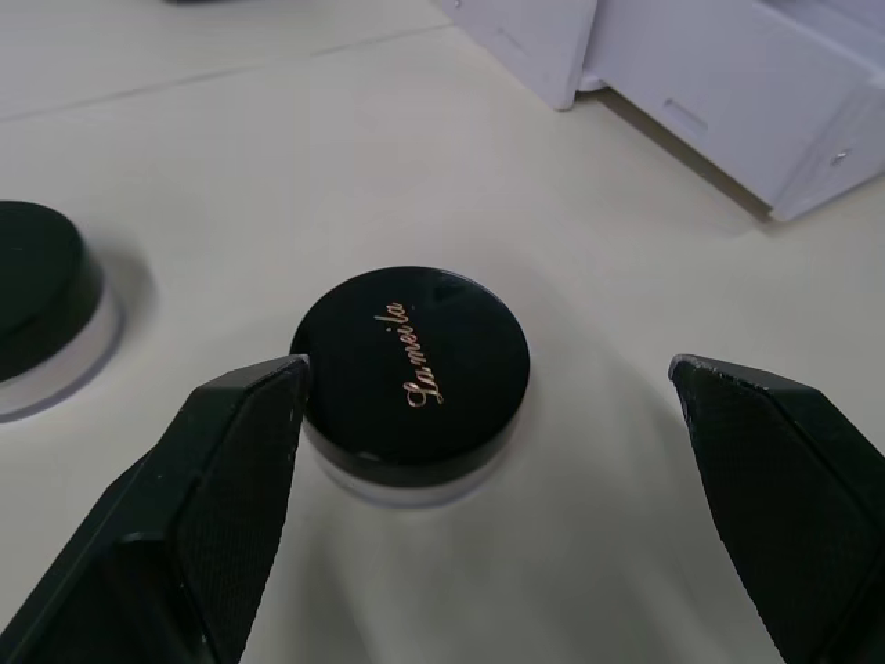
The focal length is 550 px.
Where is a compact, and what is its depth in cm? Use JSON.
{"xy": [419, 356], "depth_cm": 11.1}
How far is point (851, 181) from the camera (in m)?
0.19
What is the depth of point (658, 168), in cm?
21.7
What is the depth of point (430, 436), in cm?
10.2
